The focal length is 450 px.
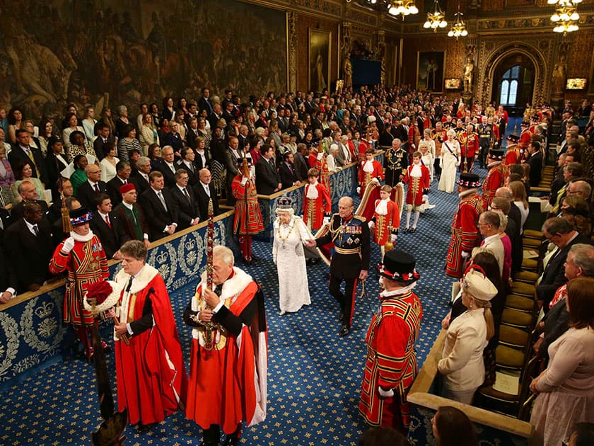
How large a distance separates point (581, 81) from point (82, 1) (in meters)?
26.2

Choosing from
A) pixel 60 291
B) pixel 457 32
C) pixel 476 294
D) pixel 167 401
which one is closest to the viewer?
pixel 476 294

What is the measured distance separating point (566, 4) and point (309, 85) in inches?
394

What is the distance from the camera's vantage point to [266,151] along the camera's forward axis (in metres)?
9.53

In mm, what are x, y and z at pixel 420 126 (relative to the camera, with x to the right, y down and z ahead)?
(5386, -4211, 19690)

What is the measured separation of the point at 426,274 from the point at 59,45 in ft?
30.9

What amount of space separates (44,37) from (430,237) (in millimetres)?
9462

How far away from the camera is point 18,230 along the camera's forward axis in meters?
5.25

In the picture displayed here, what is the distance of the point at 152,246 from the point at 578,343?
5.31 m

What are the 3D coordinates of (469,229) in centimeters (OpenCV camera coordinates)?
(258, 9, 674)

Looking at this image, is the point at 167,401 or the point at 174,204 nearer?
the point at 167,401

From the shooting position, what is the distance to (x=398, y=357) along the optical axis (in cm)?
357

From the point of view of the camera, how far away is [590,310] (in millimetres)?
2815

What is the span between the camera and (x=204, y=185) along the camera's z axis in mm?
7984

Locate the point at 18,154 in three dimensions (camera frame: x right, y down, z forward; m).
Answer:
(-4.79, -1.18, 7.97)

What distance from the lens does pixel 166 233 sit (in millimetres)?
7171

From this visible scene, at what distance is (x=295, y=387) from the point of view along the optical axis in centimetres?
505

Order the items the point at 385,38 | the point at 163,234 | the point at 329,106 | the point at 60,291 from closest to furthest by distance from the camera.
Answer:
the point at 60,291 → the point at 163,234 → the point at 329,106 → the point at 385,38

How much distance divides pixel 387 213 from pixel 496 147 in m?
12.0

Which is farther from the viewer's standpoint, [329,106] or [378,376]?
[329,106]

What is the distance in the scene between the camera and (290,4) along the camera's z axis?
17.9m

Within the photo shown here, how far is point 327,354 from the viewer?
18.5 ft

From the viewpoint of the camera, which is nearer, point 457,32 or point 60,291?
point 60,291
